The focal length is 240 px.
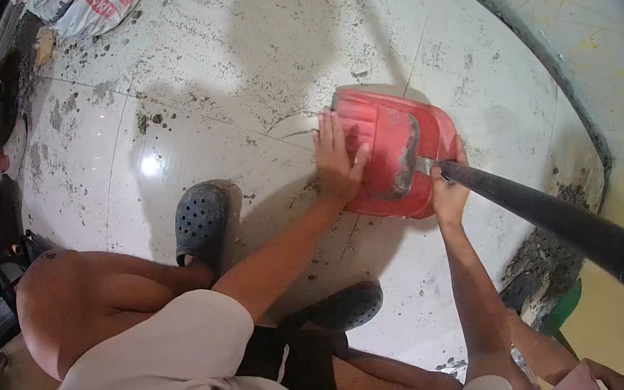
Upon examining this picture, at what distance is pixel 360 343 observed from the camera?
61.1cm

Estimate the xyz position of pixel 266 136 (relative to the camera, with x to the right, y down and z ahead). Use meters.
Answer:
(-0.089, -0.115, 0.459)

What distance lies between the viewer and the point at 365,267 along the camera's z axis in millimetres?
540

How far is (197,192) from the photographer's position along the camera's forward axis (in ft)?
1.396

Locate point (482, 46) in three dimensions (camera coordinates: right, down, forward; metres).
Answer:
(0.450, -0.389, 0.429)

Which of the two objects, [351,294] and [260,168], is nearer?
[260,168]

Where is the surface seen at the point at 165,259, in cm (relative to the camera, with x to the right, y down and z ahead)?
(-35.8, 15.9, 50.0)

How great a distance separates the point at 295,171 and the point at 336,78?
0.206 meters

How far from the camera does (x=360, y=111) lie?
455 millimetres

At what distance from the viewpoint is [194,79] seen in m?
0.418

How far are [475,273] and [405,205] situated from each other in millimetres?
202

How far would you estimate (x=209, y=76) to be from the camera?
0.420 meters

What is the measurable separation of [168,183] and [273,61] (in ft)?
1.111

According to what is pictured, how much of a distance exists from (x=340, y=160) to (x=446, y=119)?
215 millimetres

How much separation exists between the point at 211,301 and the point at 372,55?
51.0cm

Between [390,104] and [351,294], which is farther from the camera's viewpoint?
[351,294]

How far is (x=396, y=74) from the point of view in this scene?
1.469ft

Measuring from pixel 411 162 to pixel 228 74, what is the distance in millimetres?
424

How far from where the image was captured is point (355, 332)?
599mm

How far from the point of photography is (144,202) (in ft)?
1.538
